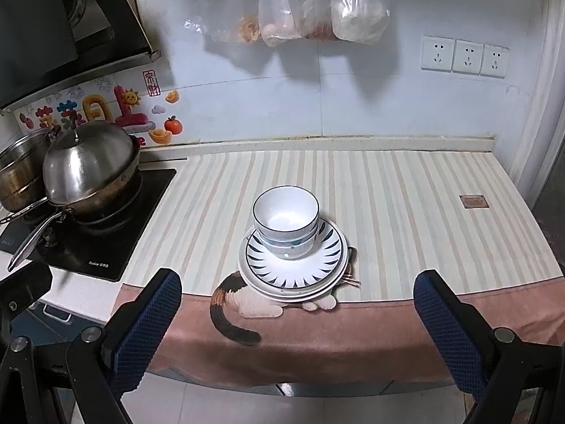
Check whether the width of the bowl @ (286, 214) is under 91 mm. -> No
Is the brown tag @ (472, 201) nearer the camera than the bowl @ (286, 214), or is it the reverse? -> The bowl
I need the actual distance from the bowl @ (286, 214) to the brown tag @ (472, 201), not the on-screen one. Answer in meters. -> 0.467 m
